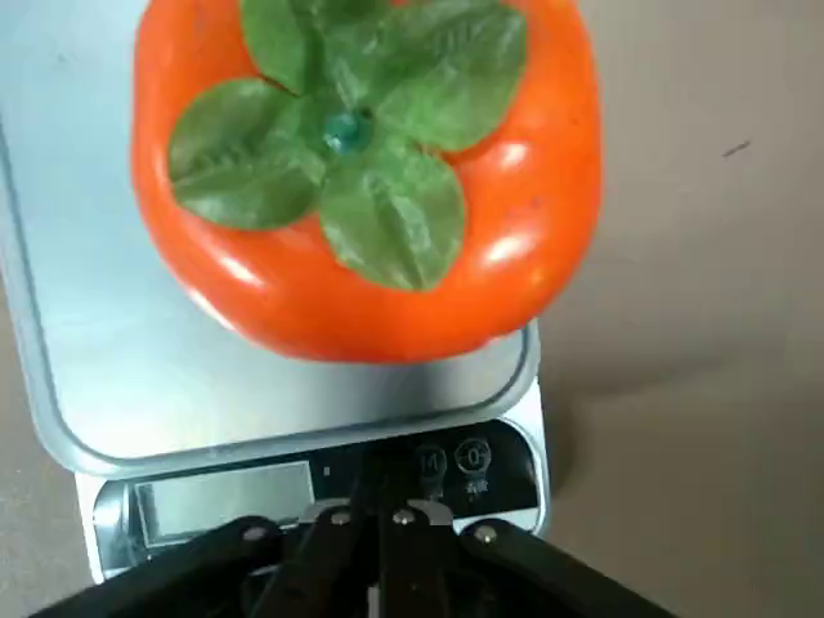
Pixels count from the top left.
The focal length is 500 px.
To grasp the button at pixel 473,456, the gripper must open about 1.2 cm.
